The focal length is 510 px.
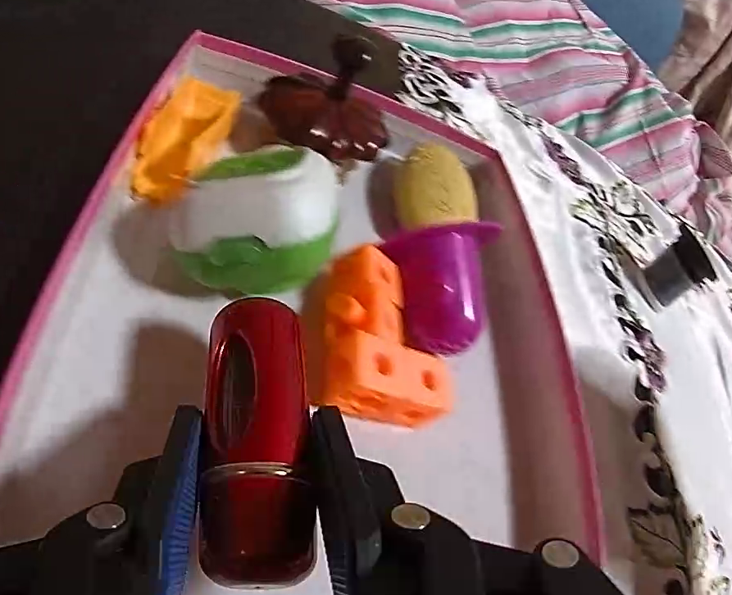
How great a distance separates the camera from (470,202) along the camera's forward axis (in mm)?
244

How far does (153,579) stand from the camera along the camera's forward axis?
62mm

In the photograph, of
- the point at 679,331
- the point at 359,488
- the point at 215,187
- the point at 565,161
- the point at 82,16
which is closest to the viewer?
the point at 359,488

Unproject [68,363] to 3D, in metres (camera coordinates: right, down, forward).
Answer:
(-0.087, 0.020, 0.130)

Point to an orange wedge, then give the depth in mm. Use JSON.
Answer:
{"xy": [182, 137], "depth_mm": 191}

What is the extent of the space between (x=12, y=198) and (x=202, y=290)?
82 millimetres

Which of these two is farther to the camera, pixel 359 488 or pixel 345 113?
pixel 345 113

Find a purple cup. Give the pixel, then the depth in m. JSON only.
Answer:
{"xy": [440, 280], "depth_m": 0.188}

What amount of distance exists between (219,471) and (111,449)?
46mm

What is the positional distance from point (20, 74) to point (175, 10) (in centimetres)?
13.6

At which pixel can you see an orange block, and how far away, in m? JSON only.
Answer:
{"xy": [383, 362], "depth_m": 0.165}

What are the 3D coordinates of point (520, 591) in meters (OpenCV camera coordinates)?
(0.028, 0.047, 0.070)

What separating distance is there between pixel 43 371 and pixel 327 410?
8.1 centimetres

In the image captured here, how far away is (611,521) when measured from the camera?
8.63 inches

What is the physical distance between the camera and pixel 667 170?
0.679 metres

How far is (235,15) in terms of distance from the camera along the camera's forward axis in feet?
1.031

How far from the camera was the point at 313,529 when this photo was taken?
0.336 ft

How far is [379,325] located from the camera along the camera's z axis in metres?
0.168

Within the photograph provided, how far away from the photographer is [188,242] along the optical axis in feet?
0.459

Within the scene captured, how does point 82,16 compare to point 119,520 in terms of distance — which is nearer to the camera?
point 119,520

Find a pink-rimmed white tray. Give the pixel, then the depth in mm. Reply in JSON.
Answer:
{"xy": [71, 280], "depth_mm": 127}

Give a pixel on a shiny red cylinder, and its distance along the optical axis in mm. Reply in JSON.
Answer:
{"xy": [257, 436], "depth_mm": 106}
